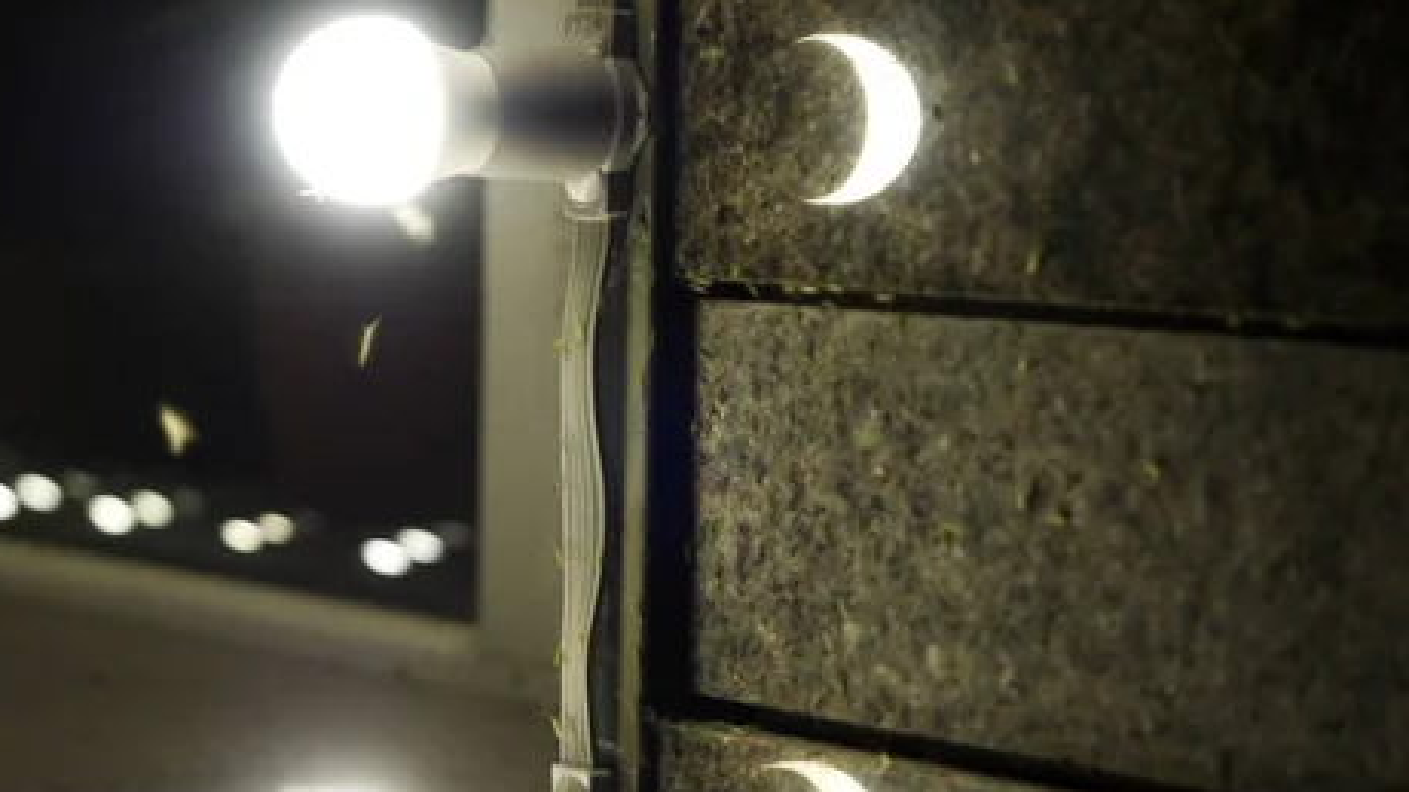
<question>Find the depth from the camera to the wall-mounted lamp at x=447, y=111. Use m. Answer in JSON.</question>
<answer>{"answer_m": 0.712}</answer>
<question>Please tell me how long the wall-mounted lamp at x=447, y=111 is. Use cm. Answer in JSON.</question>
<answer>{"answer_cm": 9.3}</answer>
